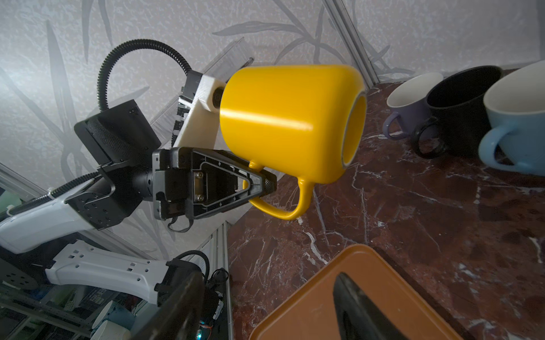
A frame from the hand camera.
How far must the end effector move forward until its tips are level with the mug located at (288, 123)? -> 6.2 cm
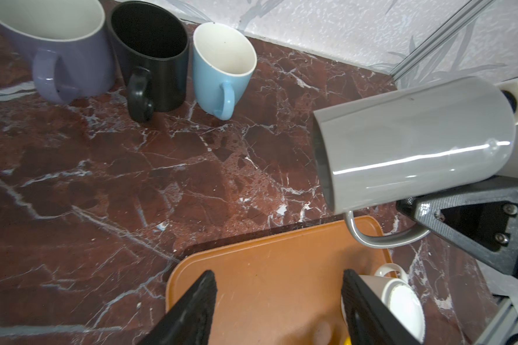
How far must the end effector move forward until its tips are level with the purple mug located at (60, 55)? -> 16.9 cm
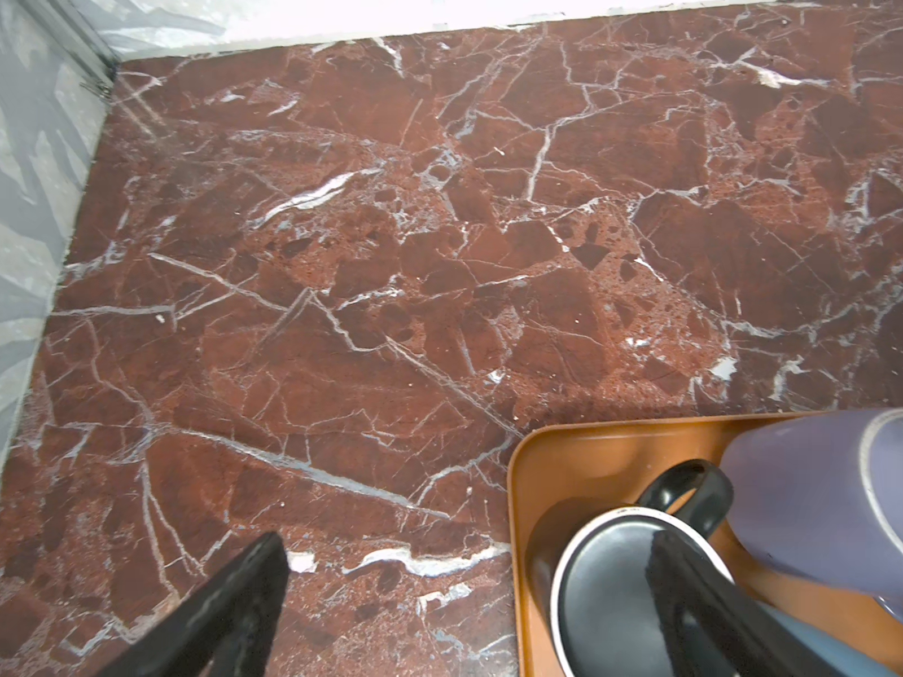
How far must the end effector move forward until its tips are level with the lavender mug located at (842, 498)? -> 6.3 cm
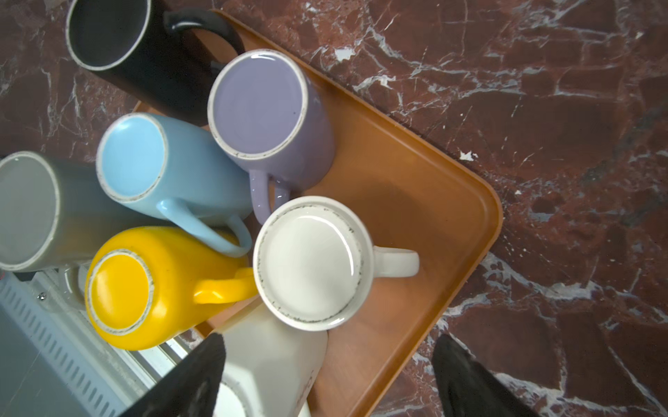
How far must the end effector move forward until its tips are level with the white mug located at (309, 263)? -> 5.8 cm
